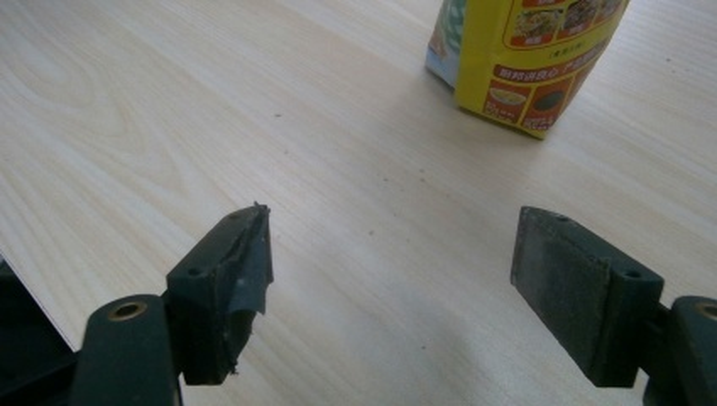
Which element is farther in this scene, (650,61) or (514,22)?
(650,61)

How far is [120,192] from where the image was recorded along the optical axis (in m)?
0.159

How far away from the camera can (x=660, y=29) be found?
0.766 feet

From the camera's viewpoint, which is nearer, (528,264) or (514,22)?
(528,264)

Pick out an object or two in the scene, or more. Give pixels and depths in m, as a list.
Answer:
- yellow pouch (530, 58): 0.134 m

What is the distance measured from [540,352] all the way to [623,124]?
0.131m

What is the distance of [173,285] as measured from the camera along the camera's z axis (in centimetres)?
6.3

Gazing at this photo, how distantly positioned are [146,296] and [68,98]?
0.180 metres

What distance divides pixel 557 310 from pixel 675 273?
0.341 ft

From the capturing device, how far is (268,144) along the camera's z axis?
0.174 m

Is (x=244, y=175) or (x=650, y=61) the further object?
(x=650, y=61)

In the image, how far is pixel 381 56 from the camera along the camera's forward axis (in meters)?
0.210

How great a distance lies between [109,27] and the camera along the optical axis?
22.1 centimetres

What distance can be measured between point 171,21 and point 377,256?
0.197m

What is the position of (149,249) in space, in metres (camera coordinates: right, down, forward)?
(-0.082, 0.018, 0.145)

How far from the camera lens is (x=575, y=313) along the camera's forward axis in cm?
7.5

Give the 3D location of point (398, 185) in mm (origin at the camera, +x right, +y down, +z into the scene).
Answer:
(18, -8, 163)

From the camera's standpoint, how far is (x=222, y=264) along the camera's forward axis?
67 millimetres
